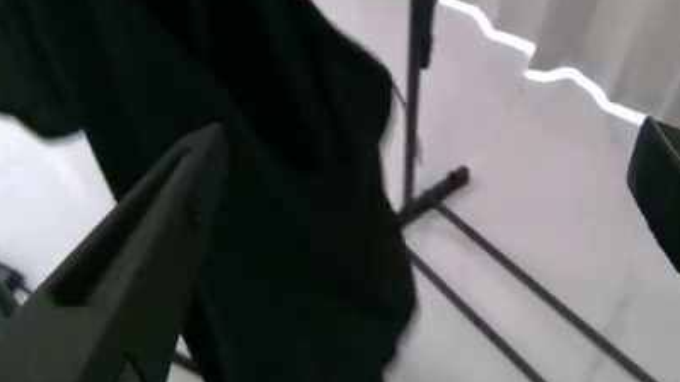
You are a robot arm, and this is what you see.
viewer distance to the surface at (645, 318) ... 113cm
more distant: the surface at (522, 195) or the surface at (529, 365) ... the surface at (522, 195)
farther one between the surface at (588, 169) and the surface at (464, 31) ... the surface at (464, 31)
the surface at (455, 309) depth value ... 117cm
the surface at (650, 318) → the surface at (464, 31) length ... 101cm
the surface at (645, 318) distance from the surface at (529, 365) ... 28cm
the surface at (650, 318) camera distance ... 113cm
